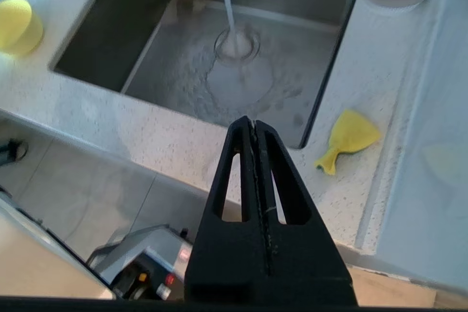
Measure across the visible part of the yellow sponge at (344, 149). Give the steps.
Actual span: about 10.4 cm
Endpoints: (328, 174), (366, 117)
Span in pixels = sqrt((366 - 328)^2 + (174 - 117)^2) = 69 px
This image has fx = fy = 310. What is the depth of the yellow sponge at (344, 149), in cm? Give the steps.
Distance = focal length * actual span / span in pixels = 310 * 10.4 / 69 = 46.7 cm
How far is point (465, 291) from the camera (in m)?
0.369
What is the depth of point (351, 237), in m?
0.402
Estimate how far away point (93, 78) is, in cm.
70.8
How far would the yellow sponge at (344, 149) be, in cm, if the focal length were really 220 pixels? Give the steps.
Distance = focal length * actual span / span in pixels = 220 * 10.4 / 69 = 33.2 cm
